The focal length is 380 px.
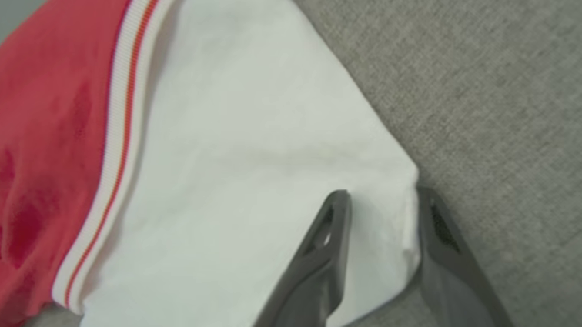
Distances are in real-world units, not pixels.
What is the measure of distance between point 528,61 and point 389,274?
2.37 inches

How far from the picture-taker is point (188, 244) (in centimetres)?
13.1

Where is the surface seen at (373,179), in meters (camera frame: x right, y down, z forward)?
(0.021, 0.004, 0.095)

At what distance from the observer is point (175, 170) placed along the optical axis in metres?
0.14

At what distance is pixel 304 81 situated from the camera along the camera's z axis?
0.364ft

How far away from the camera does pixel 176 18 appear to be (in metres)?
0.13

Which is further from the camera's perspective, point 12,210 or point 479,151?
point 12,210

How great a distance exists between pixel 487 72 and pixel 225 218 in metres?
0.09

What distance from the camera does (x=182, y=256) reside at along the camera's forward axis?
13.1 centimetres

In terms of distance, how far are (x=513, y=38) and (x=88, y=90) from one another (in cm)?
14.5

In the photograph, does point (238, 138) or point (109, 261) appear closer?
point (238, 138)

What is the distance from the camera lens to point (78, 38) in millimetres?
157

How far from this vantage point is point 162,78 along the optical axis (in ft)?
0.45

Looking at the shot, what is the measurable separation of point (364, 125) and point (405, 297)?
0.05m

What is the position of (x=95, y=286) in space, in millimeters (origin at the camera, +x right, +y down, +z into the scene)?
(-70, 45, 150)

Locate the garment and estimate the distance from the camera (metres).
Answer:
[222, 162], 0.125 metres

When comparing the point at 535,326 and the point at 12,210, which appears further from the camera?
the point at 12,210

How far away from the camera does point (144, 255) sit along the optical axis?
143mm
